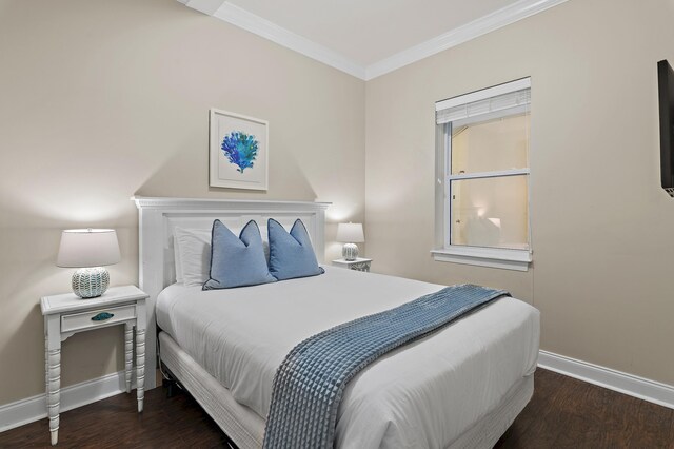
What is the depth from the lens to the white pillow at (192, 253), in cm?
238.1
